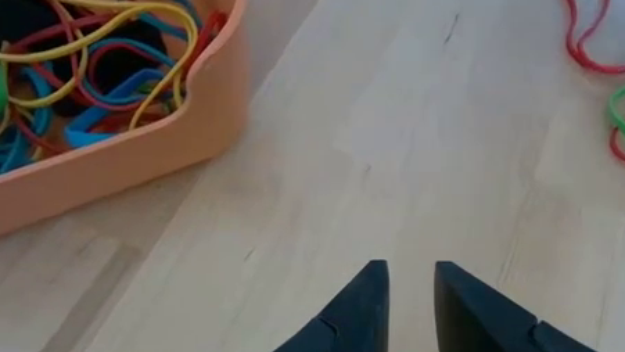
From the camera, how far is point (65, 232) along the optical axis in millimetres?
201

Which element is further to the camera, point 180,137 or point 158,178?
point 158,178

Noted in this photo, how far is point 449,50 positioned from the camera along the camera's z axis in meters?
0.237

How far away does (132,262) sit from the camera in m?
0.194

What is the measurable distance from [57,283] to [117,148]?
0.233 ft

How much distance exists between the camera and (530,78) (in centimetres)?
22.8

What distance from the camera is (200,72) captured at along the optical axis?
0.145 meters

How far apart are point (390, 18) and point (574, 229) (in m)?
0.145

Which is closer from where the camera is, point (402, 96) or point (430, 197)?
point (430, 197)

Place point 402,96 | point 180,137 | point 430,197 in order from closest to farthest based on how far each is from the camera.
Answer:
point 180,137 → point 430,197 → point 402,96

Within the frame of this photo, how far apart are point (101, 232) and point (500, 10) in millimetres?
234

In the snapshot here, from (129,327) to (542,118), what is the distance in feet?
0.696

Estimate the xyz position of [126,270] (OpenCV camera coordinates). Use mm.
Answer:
(-77, 40, 193)

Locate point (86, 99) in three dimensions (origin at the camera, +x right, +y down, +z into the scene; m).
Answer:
(-0.095, -0.032, 0.202)

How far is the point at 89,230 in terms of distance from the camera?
20.1 centimetres

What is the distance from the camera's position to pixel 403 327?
0.178m

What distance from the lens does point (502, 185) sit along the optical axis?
0.203 meters

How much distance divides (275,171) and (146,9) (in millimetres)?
90

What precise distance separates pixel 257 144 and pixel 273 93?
30 mm

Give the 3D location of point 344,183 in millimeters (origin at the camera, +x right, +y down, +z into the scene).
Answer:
(15, 4, 206)

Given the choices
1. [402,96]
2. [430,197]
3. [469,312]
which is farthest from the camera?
[402,96]

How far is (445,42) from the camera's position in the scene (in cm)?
24.0

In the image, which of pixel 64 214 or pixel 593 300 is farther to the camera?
pixel 64 214
